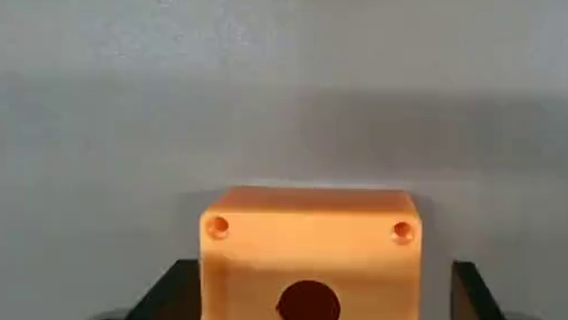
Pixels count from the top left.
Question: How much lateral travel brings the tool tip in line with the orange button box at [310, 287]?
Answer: Left by 0.006 meters

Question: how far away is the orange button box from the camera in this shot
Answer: 0.153 meters

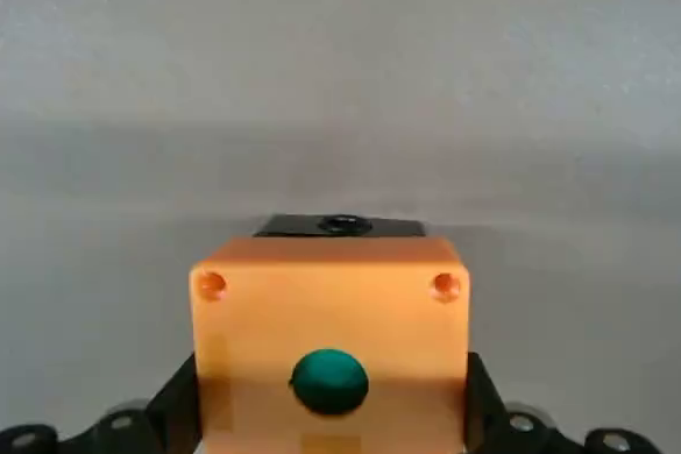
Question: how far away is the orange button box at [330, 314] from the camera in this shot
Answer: 0.127 meters

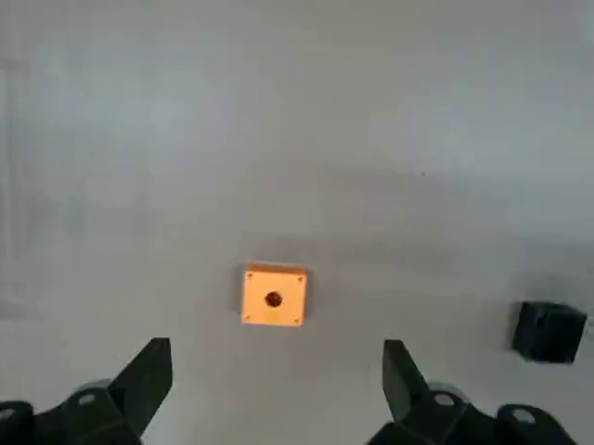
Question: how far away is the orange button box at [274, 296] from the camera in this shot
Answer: 0.461 meters

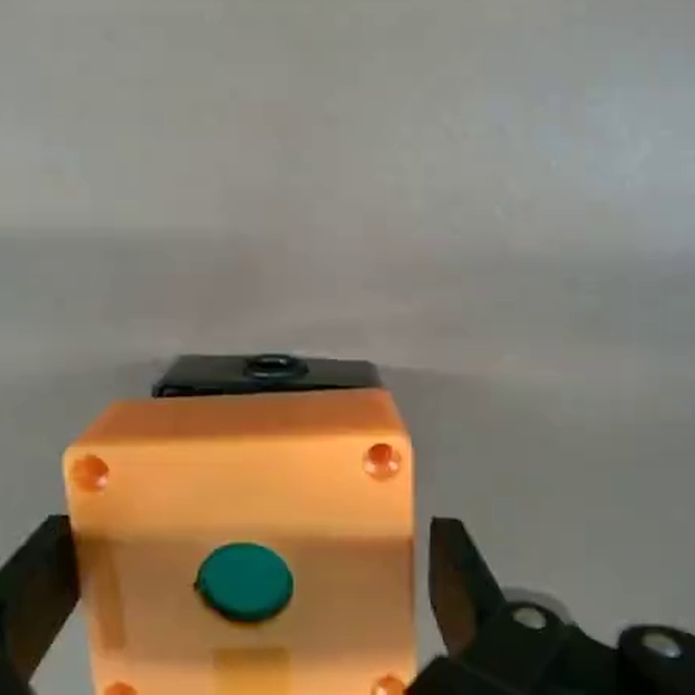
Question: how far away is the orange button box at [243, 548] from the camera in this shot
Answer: 0.131 meters

